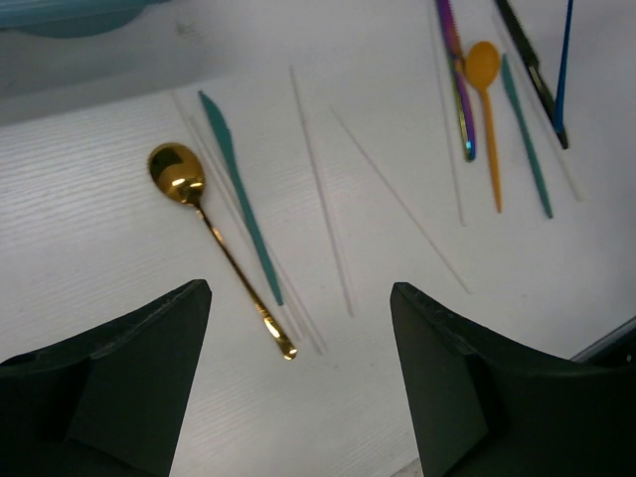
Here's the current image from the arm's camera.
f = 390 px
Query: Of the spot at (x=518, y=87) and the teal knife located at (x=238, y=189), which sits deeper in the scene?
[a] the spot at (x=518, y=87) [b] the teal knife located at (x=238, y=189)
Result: a
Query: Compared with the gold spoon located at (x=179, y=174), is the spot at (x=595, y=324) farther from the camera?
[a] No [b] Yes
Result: b
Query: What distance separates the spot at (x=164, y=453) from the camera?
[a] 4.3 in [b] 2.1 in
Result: a
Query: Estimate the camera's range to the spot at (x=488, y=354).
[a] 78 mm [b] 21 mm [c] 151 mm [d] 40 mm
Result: a
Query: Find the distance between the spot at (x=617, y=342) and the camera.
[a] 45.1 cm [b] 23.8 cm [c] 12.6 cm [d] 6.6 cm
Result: a
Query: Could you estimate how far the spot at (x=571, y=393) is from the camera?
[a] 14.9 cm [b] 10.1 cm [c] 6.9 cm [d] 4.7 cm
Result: d
